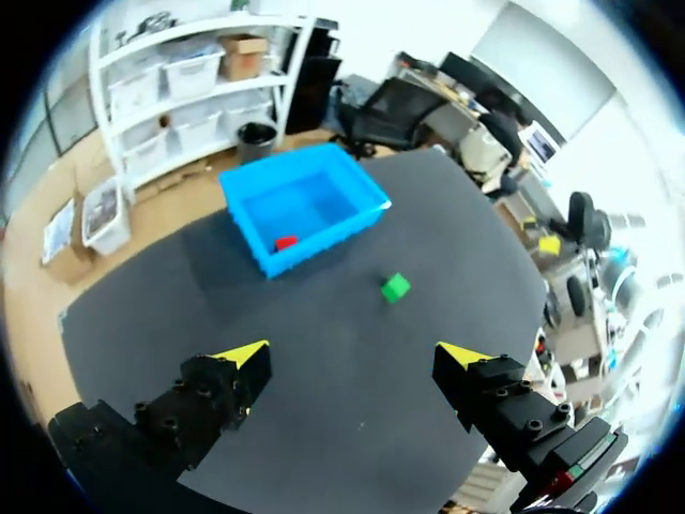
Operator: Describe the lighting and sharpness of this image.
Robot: The scene is brightly lit, with washed-out areas on the right and a slightly soft focus.
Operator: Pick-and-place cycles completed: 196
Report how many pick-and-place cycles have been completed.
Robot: 196 cycles
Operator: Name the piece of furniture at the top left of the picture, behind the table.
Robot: A white shelving unit
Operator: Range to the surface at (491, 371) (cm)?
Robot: 6.8
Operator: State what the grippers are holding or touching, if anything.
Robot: The grippers aren't holding or touching any object.
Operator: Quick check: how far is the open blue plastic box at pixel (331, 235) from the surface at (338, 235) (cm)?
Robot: 4.1
